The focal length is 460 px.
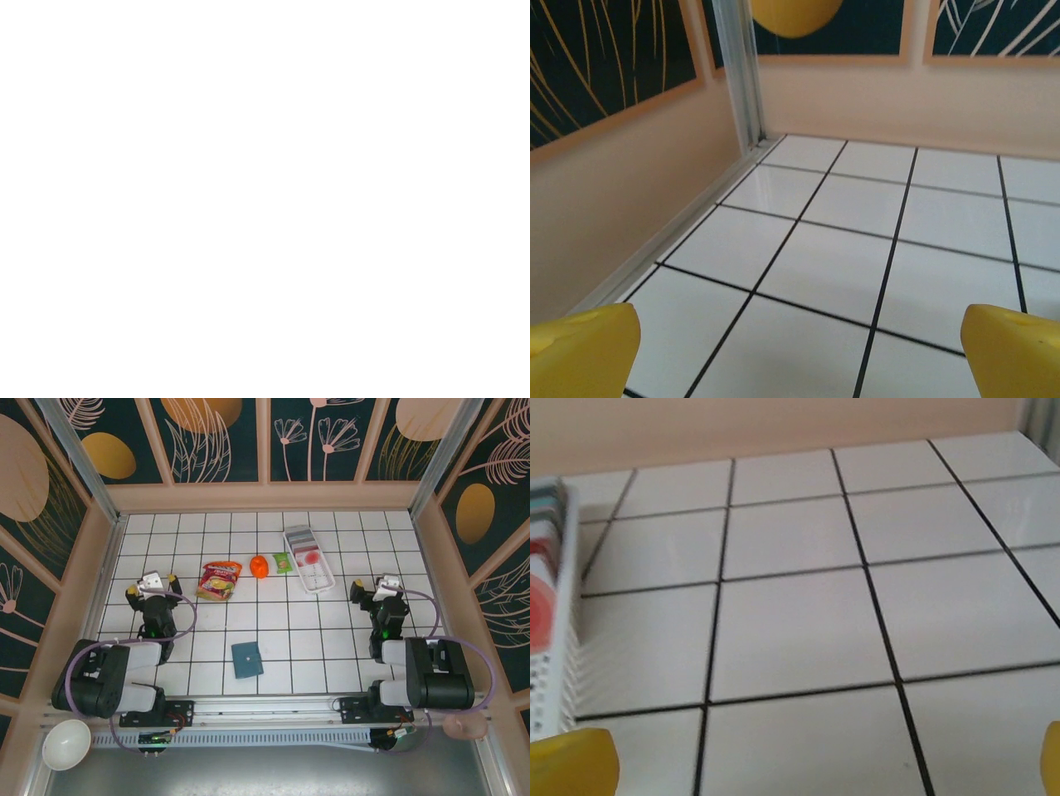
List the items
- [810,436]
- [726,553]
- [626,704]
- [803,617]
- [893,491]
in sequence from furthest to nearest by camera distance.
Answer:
[810,436] > [893,491] > [726,553] > [803,617] > [626,704]

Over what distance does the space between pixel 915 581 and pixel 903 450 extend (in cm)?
20.4

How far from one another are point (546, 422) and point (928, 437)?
1.313 ft

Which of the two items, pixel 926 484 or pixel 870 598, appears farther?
pixel 926 484

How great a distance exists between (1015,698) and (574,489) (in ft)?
1.07

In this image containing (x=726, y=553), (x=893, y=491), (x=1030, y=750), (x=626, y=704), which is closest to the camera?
(x=1030, y=750)

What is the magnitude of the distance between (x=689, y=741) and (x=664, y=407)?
0.36m

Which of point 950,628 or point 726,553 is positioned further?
point 726,553

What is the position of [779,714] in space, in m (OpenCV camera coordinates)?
(-0.007, 0.058, 0.228)

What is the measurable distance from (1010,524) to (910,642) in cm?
14.7

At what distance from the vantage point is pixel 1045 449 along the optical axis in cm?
46.8

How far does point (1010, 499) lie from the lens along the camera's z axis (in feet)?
1.18

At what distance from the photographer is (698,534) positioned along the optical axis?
1.179 ft

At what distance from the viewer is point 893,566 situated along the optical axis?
306 millimetres

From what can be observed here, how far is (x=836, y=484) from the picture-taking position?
0.40 meters

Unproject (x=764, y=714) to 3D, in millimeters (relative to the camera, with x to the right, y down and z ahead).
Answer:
(-15, 58, 228)

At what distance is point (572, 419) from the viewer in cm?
46.4

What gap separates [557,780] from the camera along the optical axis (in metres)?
0.08

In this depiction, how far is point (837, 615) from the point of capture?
27.6 cm

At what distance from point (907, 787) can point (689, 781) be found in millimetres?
95

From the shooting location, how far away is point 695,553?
0.34 meters

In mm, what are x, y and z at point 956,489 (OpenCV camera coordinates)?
(138, -91, 377)

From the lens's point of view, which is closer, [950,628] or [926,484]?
[950,628]
